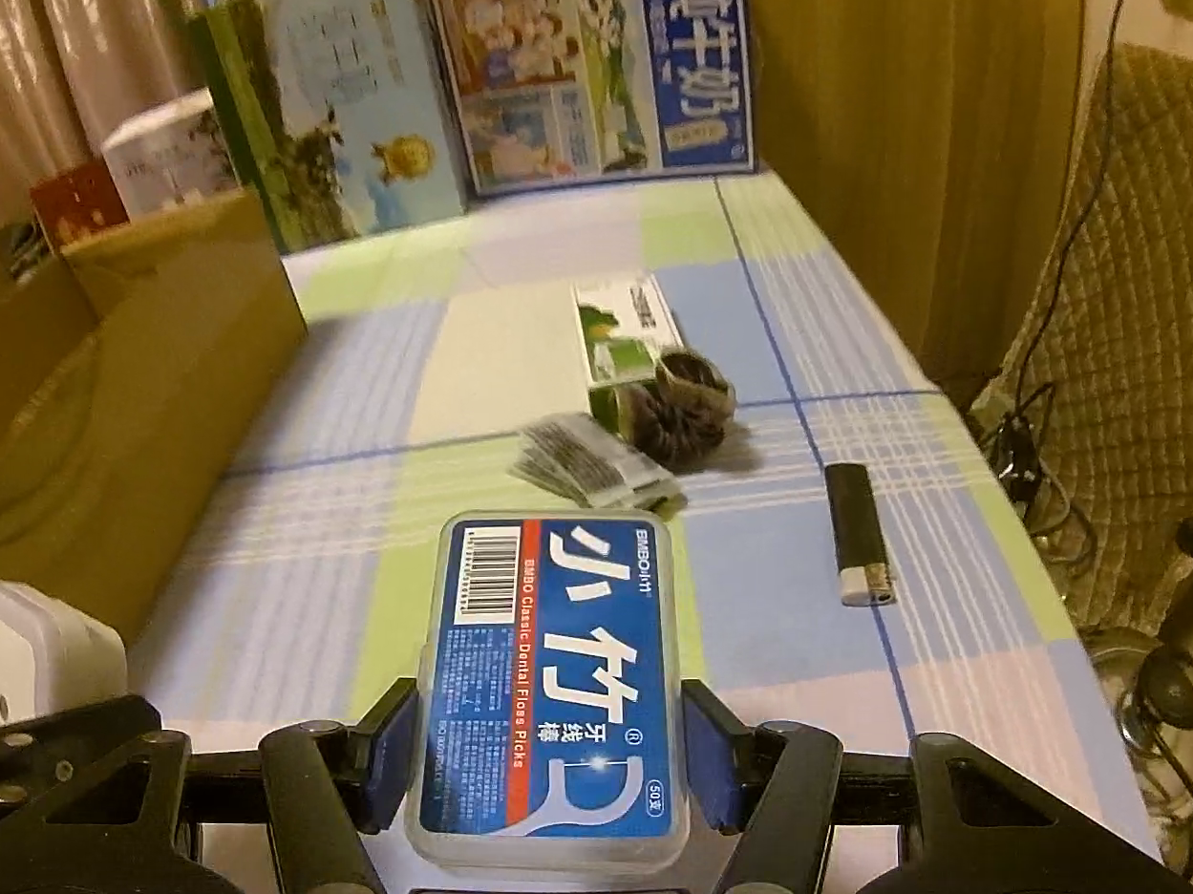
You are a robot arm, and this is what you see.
the blue label at x=547, y=709 grasp width (centimetres): 4.4
camera-to-cardboard box at x=59, y=455 distance (centimetres): 27.8
distance from camera to the blue label at x=547, y=709 (centimetres): 12.7
